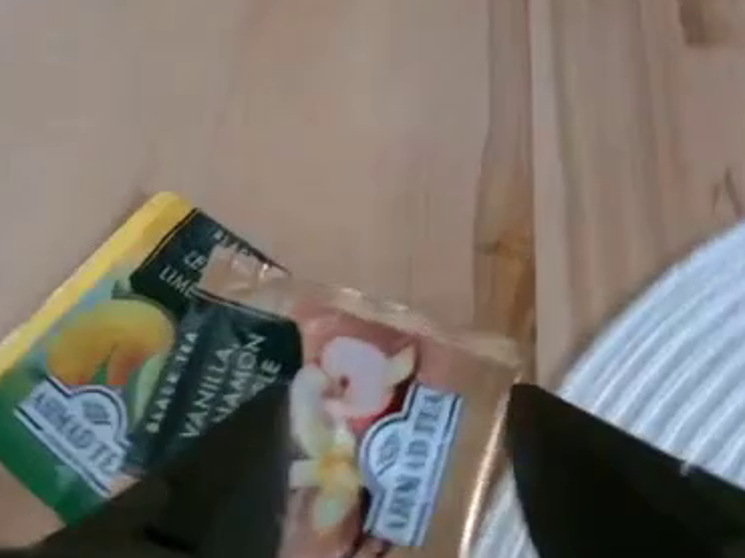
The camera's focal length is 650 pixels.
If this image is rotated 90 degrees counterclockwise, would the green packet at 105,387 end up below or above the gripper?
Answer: below
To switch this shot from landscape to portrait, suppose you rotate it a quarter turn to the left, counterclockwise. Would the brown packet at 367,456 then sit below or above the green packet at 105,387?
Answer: above
